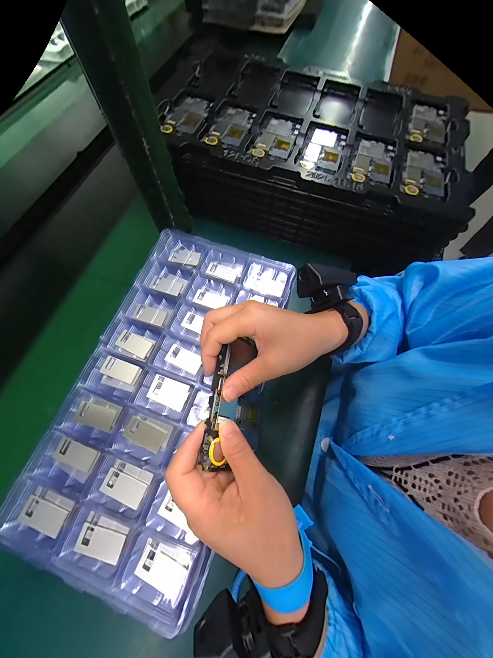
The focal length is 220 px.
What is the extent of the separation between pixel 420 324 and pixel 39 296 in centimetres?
83.6

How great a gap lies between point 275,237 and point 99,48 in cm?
34.2

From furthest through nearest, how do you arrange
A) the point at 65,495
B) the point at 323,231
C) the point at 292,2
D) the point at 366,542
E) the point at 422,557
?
1. the point at 292,2
2. the point at 323,231
3. the point at 65,495
4. the point at 366,542
5. the point at 422,557

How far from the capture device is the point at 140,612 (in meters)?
0.19

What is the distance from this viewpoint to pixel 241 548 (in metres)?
0.15

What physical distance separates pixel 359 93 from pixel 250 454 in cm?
69.4

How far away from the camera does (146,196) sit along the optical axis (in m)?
0.34

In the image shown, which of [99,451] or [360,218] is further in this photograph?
[360,218]

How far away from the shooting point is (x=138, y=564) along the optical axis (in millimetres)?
206

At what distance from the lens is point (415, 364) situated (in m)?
0.22

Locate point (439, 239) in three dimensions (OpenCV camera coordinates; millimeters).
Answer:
(311, -144, 361)

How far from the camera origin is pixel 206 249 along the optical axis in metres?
0.33

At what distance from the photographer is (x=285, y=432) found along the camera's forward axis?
13.32 inches

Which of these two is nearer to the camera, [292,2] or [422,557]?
[422,557]

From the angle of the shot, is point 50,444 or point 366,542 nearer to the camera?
point 366,542

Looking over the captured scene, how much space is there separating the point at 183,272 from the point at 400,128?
0.47 m

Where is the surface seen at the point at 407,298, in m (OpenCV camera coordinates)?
(0.189, -0.036, 0.264)

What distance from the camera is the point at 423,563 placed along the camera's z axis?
6.11 inches

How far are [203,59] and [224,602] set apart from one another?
834mm

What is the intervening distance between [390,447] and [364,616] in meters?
0.13

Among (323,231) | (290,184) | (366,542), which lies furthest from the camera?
(323,231)

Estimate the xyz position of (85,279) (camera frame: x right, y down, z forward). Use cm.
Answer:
(-32.7, -10.1, 45.4)

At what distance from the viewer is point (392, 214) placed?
1.136 feet
